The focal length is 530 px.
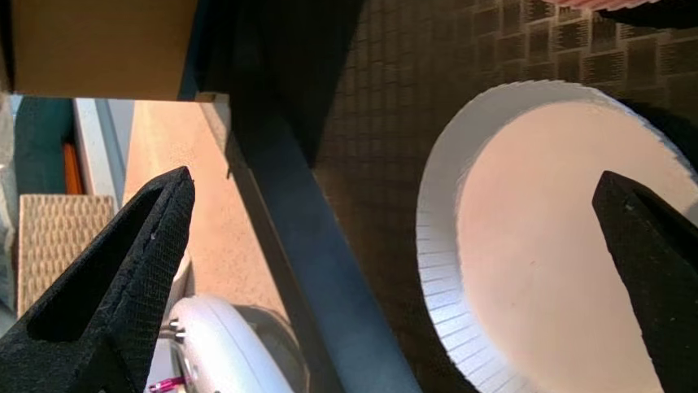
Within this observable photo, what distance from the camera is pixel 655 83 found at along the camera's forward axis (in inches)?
5.37

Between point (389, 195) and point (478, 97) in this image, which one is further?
point (389, 195)

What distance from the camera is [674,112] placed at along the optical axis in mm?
133

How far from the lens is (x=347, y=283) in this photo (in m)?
0.260

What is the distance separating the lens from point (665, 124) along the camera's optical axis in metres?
0.135

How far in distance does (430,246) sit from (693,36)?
4.14 inches

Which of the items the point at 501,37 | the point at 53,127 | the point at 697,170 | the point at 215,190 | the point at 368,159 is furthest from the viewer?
the point at 53,127

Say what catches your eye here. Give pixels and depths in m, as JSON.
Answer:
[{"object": "empty paper plate", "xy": [547, 275], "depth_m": 0.165}]

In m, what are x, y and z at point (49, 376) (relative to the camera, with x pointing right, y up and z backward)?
(-0.040, -0.024, -0.069)

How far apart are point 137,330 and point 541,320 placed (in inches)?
4.98

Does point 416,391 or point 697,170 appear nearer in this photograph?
point 697,170

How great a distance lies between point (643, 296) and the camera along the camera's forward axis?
0.100m

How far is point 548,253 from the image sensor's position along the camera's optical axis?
0.163m

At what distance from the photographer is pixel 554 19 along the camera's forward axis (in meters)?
0.161

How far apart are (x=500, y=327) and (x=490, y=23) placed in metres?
0.106

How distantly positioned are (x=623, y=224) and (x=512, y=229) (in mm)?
66

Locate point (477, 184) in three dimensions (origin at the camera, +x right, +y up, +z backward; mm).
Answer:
(45, 4, -185)

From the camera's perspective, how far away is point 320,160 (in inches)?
11.24
